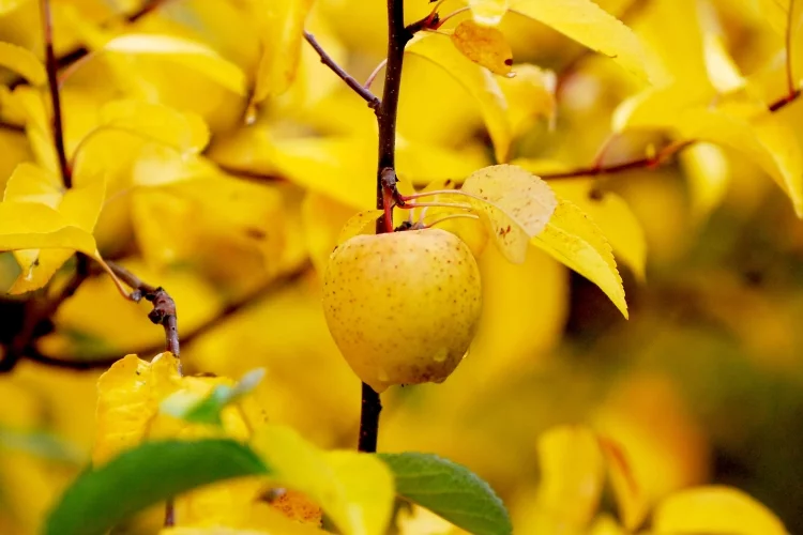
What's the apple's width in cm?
Looks like 6.6 centimeters.

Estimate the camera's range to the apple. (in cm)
55.4 centimeters, roughly.

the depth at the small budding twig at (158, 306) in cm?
Somewhere near 62.4 centimeters.

